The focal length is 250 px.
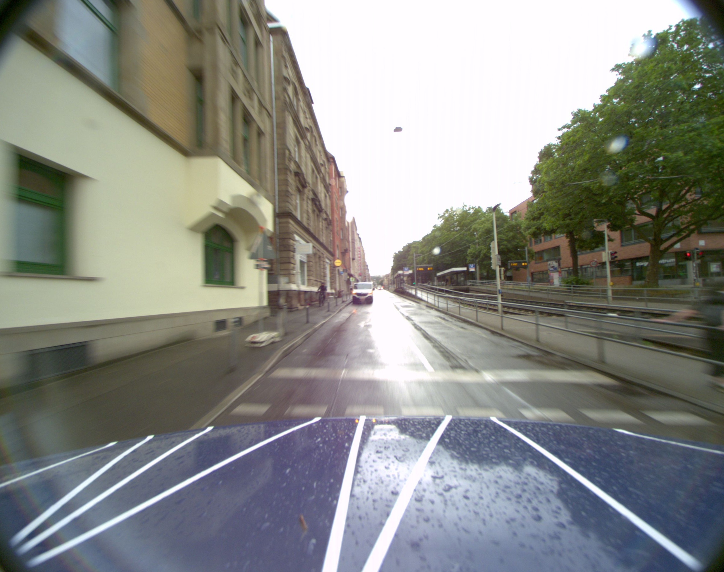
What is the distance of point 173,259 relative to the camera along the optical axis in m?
6.13

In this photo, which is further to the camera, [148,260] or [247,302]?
[247,302]

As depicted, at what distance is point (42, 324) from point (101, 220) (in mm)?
1910

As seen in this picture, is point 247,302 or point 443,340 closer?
point 443,340

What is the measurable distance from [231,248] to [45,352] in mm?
5986

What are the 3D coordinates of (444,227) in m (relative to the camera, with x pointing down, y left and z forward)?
(-14.03, -18.53, 58.18)

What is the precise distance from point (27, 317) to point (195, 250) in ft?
12.0

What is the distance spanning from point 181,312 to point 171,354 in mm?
1055

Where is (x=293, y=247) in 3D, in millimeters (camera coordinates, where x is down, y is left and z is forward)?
(-2414, 4055, 14692)

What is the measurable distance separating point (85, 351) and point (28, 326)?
30.2 inches

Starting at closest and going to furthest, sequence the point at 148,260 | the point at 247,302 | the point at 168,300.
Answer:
the point at 148,260
the point at 168,300
the point at 247,302

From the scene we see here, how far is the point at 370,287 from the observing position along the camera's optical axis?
24.8m

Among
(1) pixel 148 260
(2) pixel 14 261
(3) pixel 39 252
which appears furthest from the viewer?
(1) pixel 148 260

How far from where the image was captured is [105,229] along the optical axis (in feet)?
14.9

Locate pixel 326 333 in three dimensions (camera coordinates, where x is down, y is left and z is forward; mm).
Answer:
(1610, 1320, 9093)

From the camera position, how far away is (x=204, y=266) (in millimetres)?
7712

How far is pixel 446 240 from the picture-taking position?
168ft

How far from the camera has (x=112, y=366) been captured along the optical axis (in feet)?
14.8

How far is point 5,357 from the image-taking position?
10.6 ft

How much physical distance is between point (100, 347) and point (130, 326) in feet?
2.13

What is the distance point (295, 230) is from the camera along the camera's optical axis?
15.4 meters

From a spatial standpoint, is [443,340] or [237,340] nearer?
[237,340]

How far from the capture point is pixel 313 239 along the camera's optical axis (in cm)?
1973
